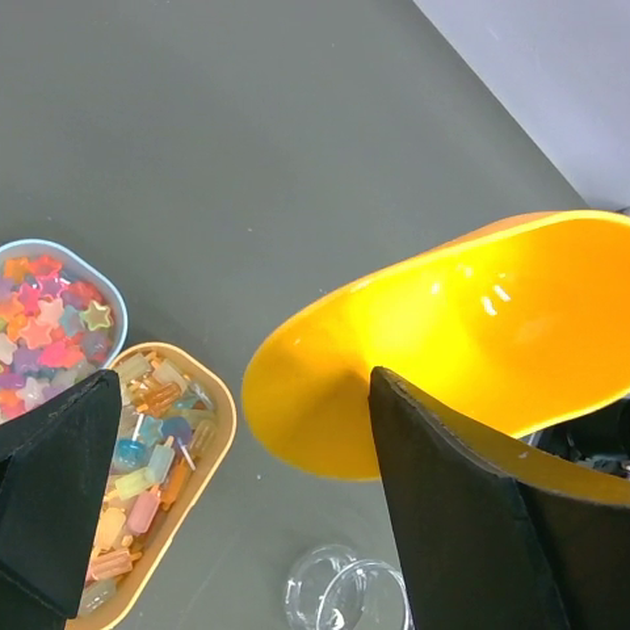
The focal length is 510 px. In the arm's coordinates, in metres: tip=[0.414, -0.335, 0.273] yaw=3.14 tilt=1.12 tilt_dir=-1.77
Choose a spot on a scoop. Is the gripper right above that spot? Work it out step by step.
Scoop: pixel (516, 322)
Going straight down, the gripper lands at: (242, 381)
Gap right in the image ≈ 0.080 m
Gap up in the image ≈ 0.018 m
Image right, in the arm's axes = (cos(yaw), sin(yaw)) = (cos(3.14), sin(3.14)) = (-1.000, 0.002)
Image up, in the arm's axes = (-sin(yaw), cos(yaw)) = (-0.002, -1.000)
Move = gap right · image right + gap up · image up = 0.080 · (-1.000, 0.002) + 0.018 · (-0.002, -1.000) = (-0.080, -0.018) m
Target = tip + move = (0.414, -0.335) + (-0.080, -0.018) = (0.334, -0.353) m
Distance to move = √((-0.080)² + (-0.018)²) = 0.082 m
Lined up (within 0.02 m)? 0.082 ≥ 0.02, so no
